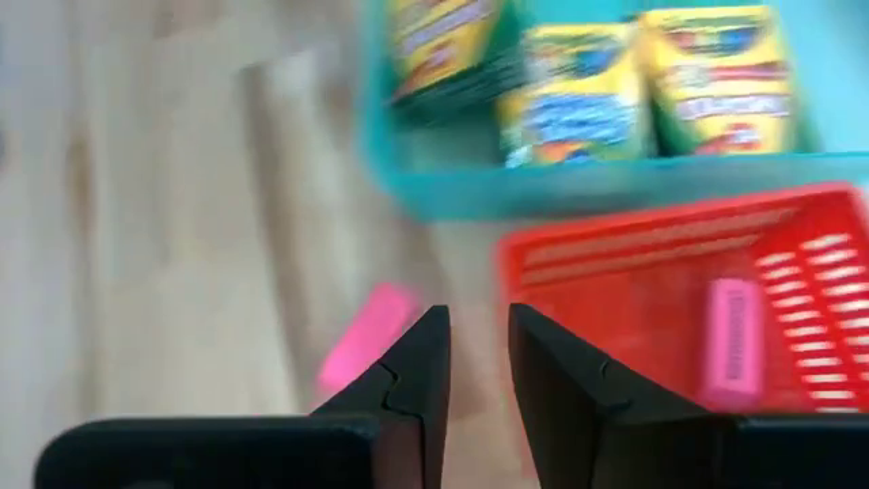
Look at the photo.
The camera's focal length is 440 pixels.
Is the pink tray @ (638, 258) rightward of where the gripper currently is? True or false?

True.

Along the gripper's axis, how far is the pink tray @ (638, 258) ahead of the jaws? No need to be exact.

In the pointing direction, the distance still to close between the jaws and the pink tray @ (638, 258) is 10 centimetres.

